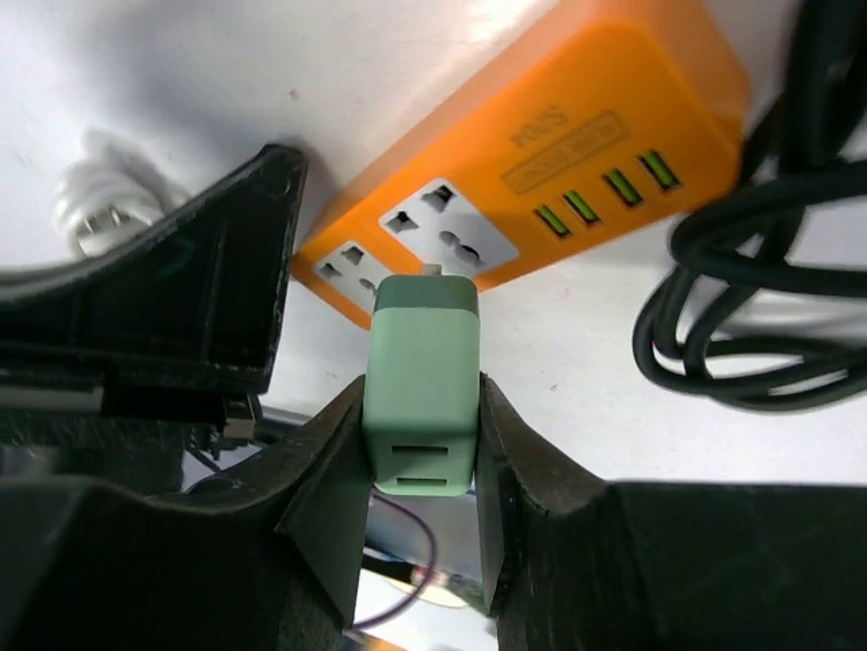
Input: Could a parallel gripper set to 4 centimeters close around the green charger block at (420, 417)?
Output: Yes
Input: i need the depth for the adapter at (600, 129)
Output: Estimated at 11.2 centimeters.
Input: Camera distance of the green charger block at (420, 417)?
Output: 11.6 centimeters.
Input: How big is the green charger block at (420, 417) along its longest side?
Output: My estimate is 5.5 centimeters.
